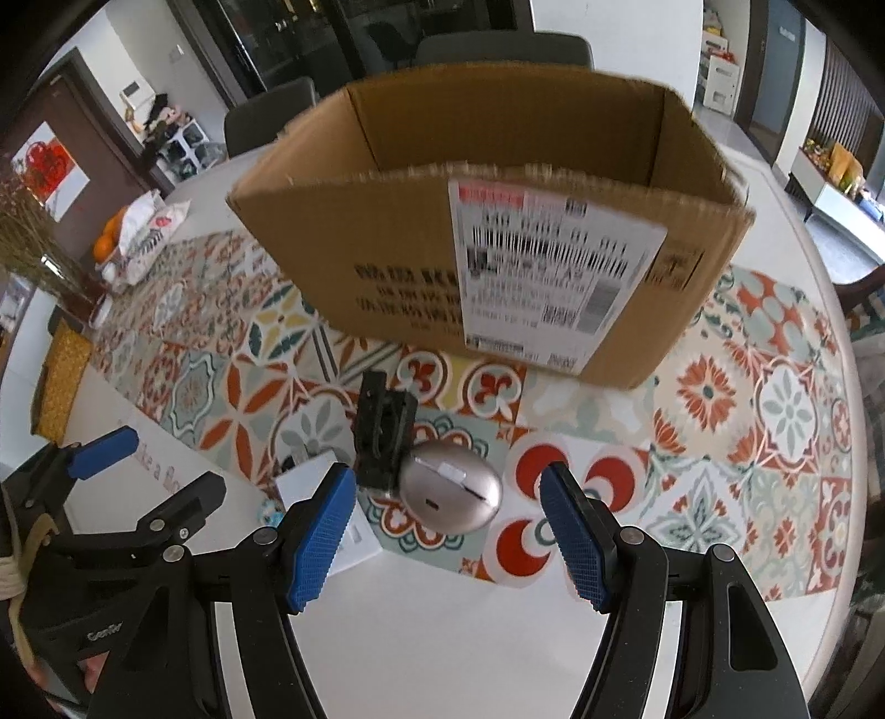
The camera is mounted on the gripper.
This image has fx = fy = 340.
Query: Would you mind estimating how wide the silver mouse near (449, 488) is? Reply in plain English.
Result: Approximately 6.0 centimeters.
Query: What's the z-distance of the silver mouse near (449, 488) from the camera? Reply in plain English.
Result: Its depth is about 17.6 centimeters.
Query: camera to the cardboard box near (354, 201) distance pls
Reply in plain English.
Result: Approximately 11.7 centimeters.
